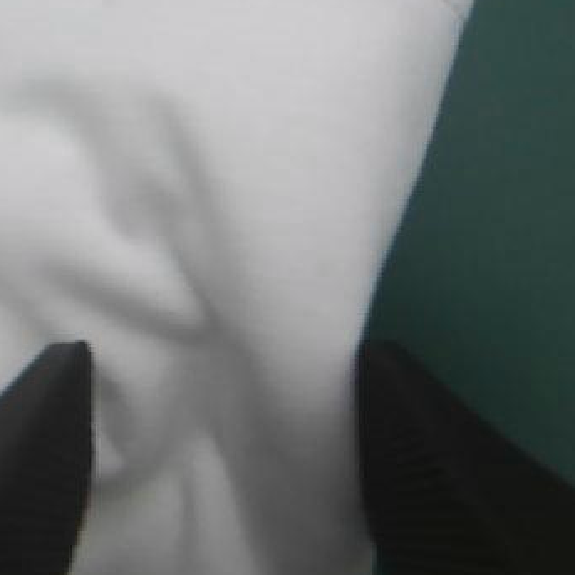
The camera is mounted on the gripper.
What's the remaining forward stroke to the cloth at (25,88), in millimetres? around 51 millimetres
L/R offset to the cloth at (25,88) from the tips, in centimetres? left: 3.6 centimetres
